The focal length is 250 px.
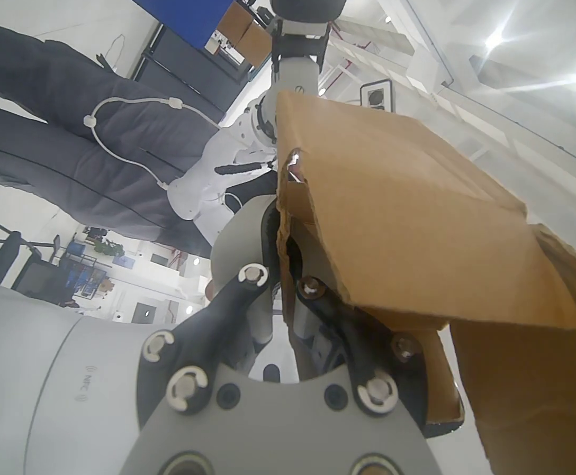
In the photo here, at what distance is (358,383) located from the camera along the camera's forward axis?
6.4 centimetres

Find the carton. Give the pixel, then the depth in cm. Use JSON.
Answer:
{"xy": [405, 218], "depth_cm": 8.7}

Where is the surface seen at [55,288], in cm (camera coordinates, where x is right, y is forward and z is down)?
(-188.5, 197.2, 42.1)

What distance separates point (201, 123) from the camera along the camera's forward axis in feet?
2.514

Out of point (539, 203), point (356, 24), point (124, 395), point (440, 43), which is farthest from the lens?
point (356, 24)

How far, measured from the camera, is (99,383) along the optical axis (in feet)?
0.944

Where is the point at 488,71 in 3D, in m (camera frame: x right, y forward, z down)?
(3.704, 4.273, -3.043)

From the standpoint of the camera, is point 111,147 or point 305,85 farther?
point 111,147

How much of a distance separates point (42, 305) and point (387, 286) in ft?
1.411

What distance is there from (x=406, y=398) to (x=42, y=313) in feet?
1.364

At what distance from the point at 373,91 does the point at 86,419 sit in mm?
475

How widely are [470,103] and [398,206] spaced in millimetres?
6133

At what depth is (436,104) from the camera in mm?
5274

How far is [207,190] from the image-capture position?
447 millimetres

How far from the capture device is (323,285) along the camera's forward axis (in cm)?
9.2

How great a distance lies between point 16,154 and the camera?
0.564 meters

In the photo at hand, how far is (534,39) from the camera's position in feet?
11.349

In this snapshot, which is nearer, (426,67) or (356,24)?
(426,67)
